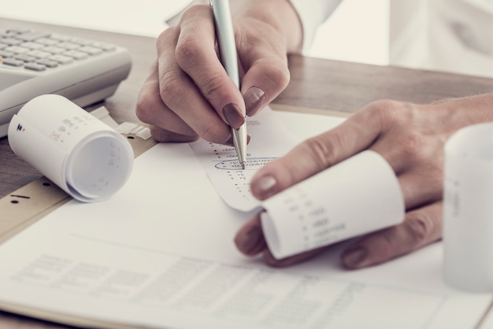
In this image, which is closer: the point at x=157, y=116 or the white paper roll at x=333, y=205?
the white paper roll at x=333, y=205
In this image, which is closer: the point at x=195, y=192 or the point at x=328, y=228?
the point at x=328, y=228
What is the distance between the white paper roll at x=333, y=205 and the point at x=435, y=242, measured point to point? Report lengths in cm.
approximately 5.9 centimetres
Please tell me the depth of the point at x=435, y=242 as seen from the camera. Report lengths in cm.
approximately 48.0 centimetres
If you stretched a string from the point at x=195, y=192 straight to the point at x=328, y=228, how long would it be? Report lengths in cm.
approximately 10.3 centimetres
